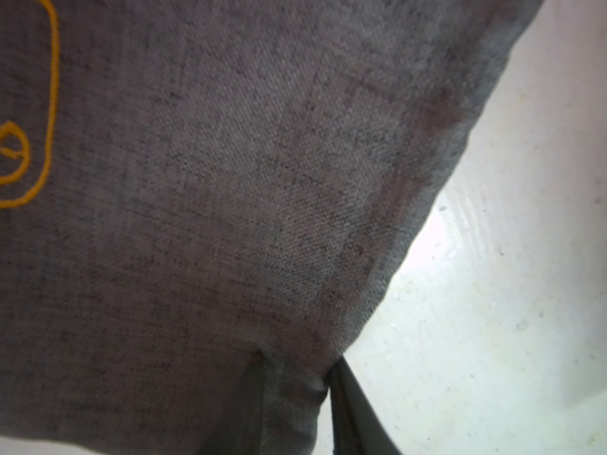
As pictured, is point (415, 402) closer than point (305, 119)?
No

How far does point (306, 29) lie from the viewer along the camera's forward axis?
0.064 metres

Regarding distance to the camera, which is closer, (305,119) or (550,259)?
(305,119)

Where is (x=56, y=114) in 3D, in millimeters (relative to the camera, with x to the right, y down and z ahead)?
(-67, -29, 67)

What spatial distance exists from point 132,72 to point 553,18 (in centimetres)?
11.9

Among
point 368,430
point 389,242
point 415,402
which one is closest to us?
point 368,430

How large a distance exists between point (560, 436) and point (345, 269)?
149mm

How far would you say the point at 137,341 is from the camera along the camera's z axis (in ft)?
0.281

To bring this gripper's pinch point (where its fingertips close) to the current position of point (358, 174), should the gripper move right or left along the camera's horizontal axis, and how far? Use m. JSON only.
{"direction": "right", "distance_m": 0.019}

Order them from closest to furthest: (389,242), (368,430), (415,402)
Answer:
(368,430)
(389,242)
(415,402)

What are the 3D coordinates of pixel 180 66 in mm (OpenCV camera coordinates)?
(-32, -39, 65)

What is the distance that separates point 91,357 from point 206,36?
0.335 ft

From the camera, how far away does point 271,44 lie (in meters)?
0.065

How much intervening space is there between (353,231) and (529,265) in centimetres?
7.3

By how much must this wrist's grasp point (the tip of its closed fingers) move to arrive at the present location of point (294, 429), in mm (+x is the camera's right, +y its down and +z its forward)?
(-1, 22, 0)

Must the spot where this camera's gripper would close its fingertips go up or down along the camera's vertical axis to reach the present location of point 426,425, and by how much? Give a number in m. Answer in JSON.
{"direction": "down", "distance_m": 0.035}

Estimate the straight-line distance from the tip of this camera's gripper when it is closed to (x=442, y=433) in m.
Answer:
0.082

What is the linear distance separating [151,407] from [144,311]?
36 mm

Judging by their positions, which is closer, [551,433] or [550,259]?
[550,259]

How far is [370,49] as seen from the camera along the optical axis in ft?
0.220

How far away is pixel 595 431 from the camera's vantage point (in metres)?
0.133

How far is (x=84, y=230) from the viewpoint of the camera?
7.4 centimetres

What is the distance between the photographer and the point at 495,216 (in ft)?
0.300

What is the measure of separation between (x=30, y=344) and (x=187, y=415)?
57mm

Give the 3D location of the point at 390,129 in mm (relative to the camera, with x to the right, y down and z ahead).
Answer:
(25, -26, 74)

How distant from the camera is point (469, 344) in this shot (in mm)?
108

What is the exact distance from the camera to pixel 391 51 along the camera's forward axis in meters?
0.068
